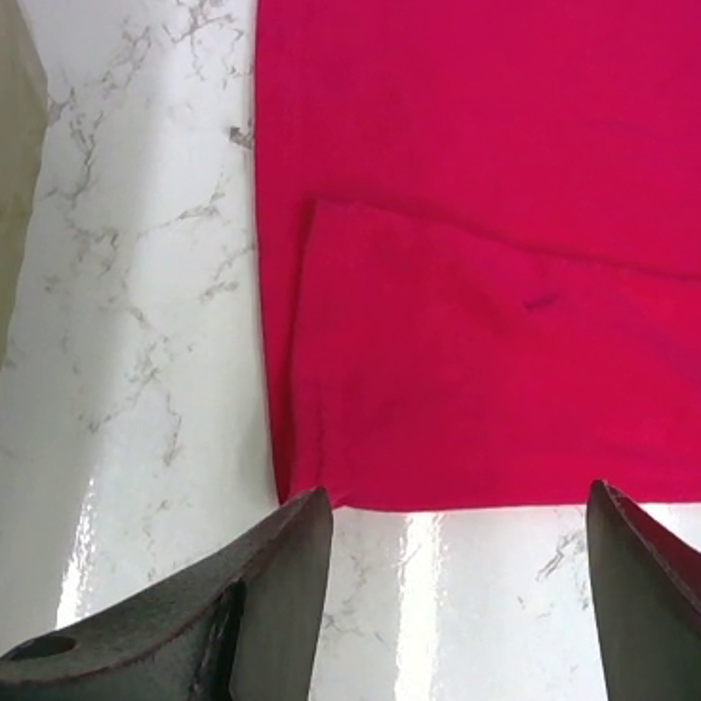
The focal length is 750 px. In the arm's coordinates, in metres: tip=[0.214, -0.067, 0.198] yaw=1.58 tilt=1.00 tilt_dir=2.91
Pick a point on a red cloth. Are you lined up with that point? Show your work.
Red cloth: pixel (679, 227)
Where the gripper would land, going straight down: (311, 486)
Error right in the picture ≈ 0.191 m
Error up in the picture ≈ 0.135 m
Picture right, in the arm's axes = (cos(yaw), sin(yaw)) = (cos(1.58), sin(1.58)) = (-0.009, 1.000)
Picture up, in the arm's axes = (-sin(yaw), cos(yaw)) = (-1.000, -0.009)
Move = error right × picture right + error up × picture up = 0.191 × (-0.009, 1.000) + 0.135 × (-1.000, -0.009) = (-0.137, 0.190) m
New position = tip + move = (0.214, -0.067) + (-0.137, 0.190) = (0.077, 0.123) m
Length of the move = √((-0.137)² + 0.190²) = 0.234 m
Lined up (within 0.02 m)? 0.234 ≥ 0.02, so no
